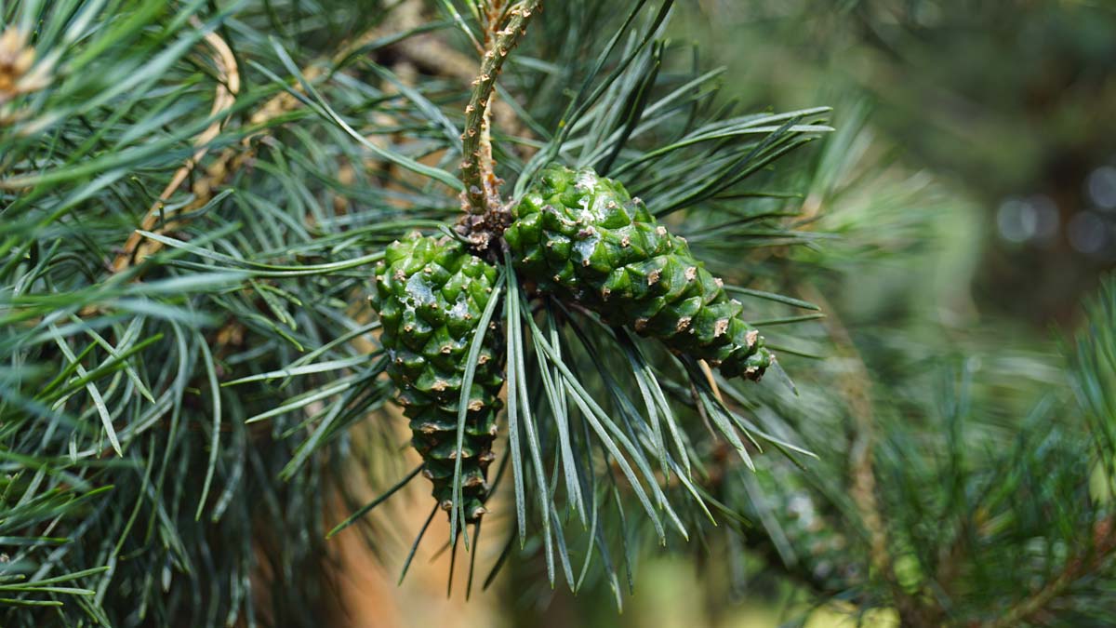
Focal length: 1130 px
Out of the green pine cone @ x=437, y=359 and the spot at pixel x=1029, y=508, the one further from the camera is the spot at pixel x=1029, y=508.
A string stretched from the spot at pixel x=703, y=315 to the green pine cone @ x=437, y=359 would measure 0.043 m.
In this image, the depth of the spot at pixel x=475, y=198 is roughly 0.188 m.
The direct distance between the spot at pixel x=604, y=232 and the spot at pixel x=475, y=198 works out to 0.024 m.
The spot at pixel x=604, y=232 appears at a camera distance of 0.179 m.
